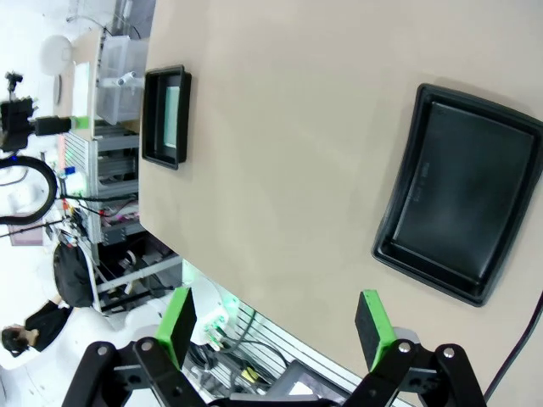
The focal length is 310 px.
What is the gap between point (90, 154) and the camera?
54.15 inches

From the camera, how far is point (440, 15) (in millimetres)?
234

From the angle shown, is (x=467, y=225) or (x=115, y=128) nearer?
(x=467, y=225)

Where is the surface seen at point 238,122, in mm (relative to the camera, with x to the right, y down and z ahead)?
(-48, -135, 447)

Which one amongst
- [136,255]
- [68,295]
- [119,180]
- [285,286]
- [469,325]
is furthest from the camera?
[136,255]

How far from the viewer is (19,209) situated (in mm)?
1180

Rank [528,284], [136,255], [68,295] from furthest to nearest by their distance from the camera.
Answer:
[136,255]
[68,295]
[528,284]

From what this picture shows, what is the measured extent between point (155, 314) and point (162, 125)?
1.475 ft

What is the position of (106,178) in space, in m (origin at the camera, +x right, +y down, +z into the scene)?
(-1.190, -0.238, 1.974)

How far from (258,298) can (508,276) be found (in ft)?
1.238

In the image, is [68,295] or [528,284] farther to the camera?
[68,295]

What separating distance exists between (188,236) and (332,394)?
0.466 metres

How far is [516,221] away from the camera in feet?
0.704

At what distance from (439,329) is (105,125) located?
1.992 meters

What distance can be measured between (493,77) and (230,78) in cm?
36.6

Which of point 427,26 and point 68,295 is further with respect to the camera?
point 68,295

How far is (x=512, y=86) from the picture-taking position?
20.8 centimetres

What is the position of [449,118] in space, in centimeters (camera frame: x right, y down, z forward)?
(18.1, -9.4, 26.0)

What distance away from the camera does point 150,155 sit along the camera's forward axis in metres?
0.596

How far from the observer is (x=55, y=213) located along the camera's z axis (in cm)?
194.4

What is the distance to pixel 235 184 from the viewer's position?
0.477m

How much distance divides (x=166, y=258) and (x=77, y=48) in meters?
1.717

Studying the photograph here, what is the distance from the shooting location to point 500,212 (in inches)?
9.58
